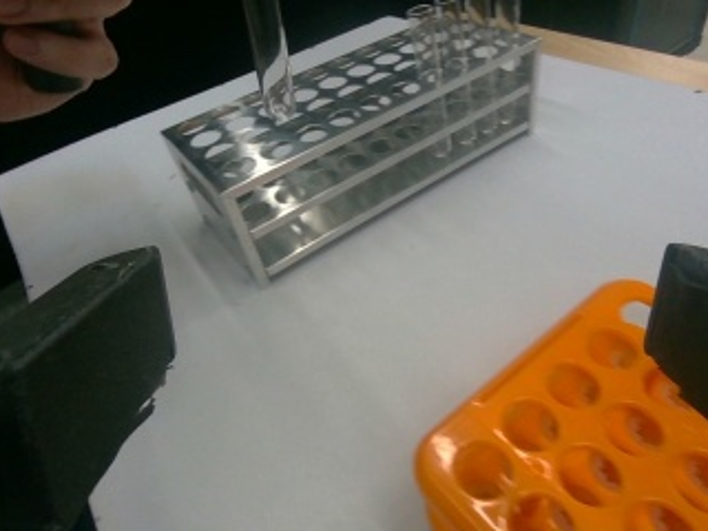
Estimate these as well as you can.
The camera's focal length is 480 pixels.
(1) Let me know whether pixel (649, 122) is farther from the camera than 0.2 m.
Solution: Yep.
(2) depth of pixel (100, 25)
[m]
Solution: The depth is 0.229 m.
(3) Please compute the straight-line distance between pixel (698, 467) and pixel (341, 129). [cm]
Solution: That's roughly 22.3 cm.
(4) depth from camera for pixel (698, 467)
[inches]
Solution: Pixel (698, 467) sits about 5.5 in away.
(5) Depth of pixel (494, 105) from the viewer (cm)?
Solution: Pixel (494, 105) sits about 33.3 cm away.
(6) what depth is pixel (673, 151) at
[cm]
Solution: The camera is 32.5 cm from pixel (673, 151).
